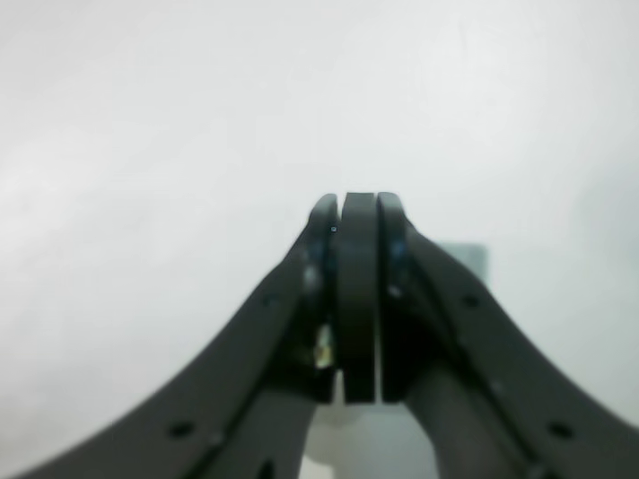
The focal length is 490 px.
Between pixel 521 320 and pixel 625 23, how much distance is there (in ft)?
0.315

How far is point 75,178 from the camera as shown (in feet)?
0.627

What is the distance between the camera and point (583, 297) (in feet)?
0.491

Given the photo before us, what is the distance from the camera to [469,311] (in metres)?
0.078

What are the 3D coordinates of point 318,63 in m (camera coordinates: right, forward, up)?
(0.000, 0.160, 0.056)

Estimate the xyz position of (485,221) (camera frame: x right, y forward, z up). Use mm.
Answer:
(54, 153, 6)

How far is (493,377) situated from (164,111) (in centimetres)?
14.9

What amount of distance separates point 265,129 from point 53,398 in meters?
0.142

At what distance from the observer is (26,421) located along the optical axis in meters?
0.222

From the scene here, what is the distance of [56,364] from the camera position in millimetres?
211

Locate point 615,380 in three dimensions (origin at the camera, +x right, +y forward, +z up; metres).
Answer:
(0.100, 0.152, -0.048)

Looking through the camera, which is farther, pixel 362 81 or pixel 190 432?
pixel 362 81

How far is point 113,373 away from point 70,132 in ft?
0.299

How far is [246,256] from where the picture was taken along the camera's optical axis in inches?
7.07

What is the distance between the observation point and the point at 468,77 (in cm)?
14.8

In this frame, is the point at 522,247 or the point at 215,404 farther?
the point at 522,247

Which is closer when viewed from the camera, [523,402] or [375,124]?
[523,402]

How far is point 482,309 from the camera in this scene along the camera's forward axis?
0.078 metres

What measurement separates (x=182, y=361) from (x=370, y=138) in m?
0.110

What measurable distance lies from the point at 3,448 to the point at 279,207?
0.541ft

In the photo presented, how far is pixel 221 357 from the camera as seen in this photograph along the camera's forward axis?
7.3 centimetres
